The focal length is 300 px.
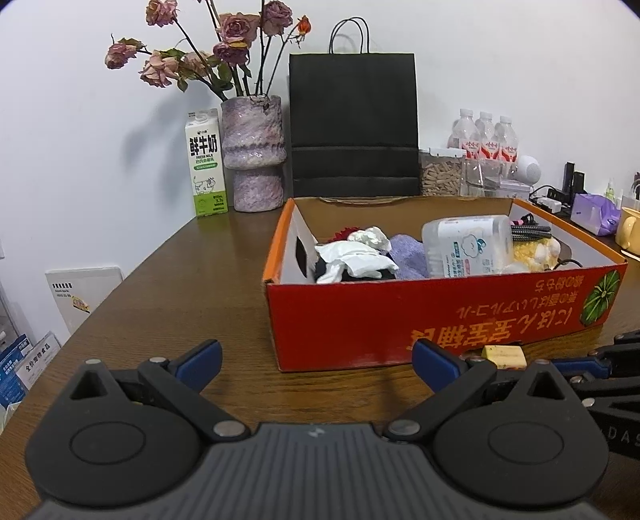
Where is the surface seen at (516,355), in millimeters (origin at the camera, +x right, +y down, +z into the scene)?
(146, 64, 177)

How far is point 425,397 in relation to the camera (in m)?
0.174

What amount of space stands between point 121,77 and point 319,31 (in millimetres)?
539

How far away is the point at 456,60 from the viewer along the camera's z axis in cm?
55.4

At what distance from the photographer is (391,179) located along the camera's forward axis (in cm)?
58.0

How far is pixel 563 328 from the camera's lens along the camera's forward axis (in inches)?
7.60

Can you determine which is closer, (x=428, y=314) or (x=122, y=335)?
(x=428, y=314)

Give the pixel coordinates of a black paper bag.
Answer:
(354, 124)

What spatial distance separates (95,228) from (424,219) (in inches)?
35.96

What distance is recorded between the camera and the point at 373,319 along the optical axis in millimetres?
178

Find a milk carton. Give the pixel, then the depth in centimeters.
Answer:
[206, 164], 58.2 centimeters

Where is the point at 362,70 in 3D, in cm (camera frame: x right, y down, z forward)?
(8.9, -39.0, 49.6)

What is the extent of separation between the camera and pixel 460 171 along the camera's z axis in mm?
577

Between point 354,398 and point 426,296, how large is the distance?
0.080m

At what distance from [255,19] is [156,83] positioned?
208 mm

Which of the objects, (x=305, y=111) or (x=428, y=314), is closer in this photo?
(x=428, y=314)

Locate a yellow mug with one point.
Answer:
[630,232]

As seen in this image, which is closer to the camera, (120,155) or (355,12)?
(355,12)

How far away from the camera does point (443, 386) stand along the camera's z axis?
10.4 centimetres

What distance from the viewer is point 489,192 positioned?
1.885 feet
